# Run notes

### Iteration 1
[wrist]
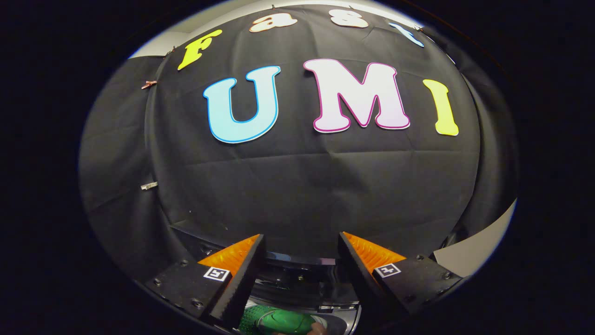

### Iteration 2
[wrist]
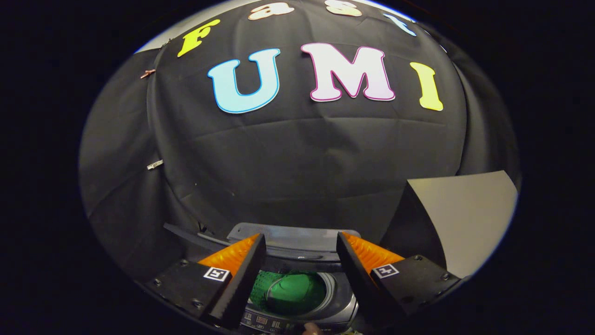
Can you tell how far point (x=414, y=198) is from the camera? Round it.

16 centimeters

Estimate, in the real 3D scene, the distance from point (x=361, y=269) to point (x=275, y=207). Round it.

67 centimeters

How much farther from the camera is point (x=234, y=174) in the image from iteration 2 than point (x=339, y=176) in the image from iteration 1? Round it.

16 centimeters

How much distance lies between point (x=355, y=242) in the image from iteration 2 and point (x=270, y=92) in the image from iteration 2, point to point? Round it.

57 centimeters

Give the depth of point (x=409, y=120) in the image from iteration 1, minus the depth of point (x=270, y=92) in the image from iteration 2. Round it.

-7 centimeters

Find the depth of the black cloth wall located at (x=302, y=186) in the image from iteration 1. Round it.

50 centimeters

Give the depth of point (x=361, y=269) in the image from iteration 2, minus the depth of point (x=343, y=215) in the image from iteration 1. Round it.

-43 centimeters

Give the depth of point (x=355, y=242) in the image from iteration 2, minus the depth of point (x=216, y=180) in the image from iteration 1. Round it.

-40 centimeters

